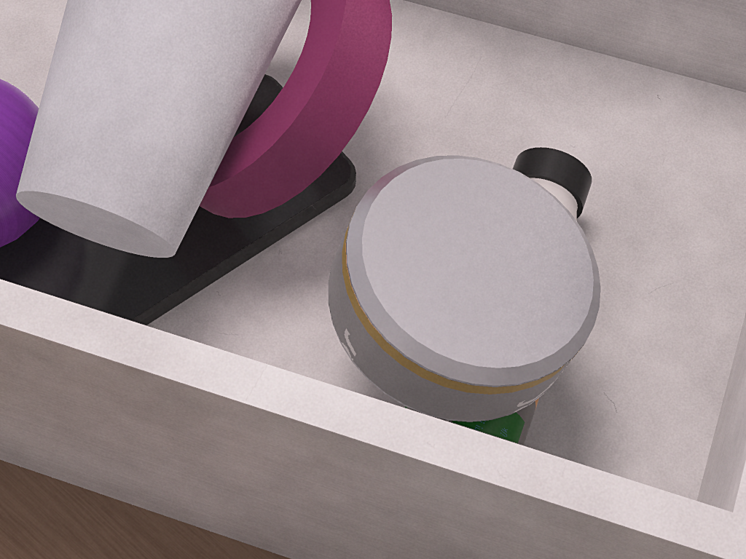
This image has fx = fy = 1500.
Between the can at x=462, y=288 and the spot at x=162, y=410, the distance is 10.1 centimeters.
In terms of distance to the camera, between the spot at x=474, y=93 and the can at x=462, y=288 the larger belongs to the spot at x=474, y=93.
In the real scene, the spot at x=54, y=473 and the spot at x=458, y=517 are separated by 16.7 centimeters, point to point.
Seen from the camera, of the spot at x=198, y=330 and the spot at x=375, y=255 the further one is the spot at x=198, y=330.
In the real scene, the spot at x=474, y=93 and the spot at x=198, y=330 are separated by 15.3 centimeters, point to point.
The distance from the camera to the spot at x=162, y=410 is 44.0 centimeters.
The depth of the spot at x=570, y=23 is 61.4 centimeters.
